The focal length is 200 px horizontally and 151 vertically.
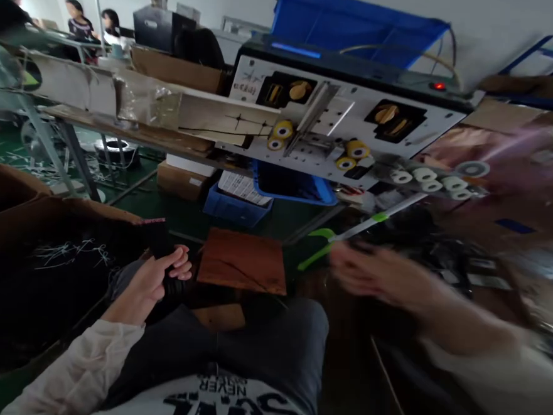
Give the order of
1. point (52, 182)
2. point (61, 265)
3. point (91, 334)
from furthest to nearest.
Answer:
point (52, 182) > point (61, 265) > point (91, 334)

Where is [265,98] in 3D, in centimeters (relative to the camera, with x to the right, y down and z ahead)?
(-2.3, -29.9, 41.1)

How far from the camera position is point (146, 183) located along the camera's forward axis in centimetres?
132.2

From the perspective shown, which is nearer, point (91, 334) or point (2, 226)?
point (91, 334)

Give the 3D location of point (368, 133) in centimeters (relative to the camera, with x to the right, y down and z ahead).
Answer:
(18.4, -20.7, 47.8)

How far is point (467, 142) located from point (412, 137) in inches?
94.10

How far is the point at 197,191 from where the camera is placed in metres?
1.24

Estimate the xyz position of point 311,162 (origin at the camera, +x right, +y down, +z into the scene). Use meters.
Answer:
(0.081, -0.151, 0.534)

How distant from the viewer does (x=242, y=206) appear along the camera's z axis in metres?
1.25

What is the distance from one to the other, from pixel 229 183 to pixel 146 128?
611mm

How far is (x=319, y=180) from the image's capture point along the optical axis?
0.64 meters

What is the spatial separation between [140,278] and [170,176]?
106.8cm

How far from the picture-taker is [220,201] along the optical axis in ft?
4.11

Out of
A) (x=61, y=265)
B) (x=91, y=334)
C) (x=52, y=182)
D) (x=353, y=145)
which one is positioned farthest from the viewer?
(x=52, y=182)

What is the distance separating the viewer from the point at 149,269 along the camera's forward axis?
27.7 centimetres

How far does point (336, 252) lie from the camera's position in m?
0.26

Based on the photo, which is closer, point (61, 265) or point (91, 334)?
point (91, 334)

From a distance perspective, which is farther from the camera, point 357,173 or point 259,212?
point 259,212

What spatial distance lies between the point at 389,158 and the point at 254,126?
12.17 inches

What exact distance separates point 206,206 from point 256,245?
0.75 meters

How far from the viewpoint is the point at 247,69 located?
1.217 ft

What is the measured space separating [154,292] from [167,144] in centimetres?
52.4

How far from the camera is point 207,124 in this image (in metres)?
0.43
